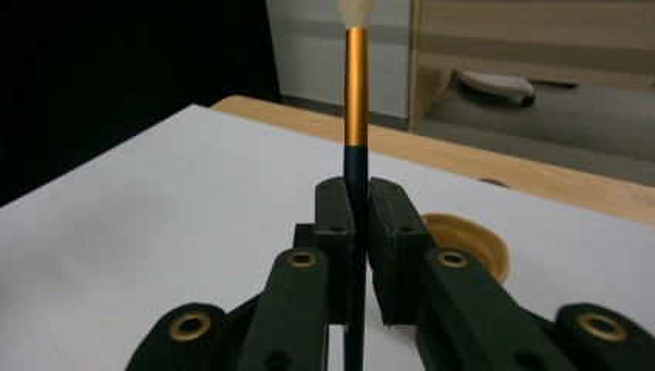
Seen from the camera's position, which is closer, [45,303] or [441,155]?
[45,303]

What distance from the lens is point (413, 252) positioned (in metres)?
0.076

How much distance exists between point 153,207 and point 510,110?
5.791 feet

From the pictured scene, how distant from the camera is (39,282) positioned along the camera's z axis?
34.3 cm

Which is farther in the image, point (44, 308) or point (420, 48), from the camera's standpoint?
point (420, 48)

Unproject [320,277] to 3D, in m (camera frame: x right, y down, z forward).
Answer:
(-0.001, 0.018, 0.065)

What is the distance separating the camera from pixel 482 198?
0.374 metres

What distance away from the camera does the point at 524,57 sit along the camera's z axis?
48.39 inches

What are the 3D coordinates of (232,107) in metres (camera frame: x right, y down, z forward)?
(-0.191, -0.158, 0.681)

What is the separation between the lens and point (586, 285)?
0.919 feet

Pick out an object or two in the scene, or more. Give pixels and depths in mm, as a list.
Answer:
- tan cup [467,238]: 256 mm
- paintbrush [356,99]: 98 mm

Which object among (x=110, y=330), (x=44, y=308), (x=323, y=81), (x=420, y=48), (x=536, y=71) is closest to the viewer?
(x=110, y=330)

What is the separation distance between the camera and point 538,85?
6.165ft

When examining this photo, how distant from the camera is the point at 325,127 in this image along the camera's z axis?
1.877 ft

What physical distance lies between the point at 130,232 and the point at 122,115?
1024 millimetres

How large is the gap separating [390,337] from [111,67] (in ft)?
4.232

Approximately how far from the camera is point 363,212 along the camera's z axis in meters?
0.100

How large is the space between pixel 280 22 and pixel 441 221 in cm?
170.5
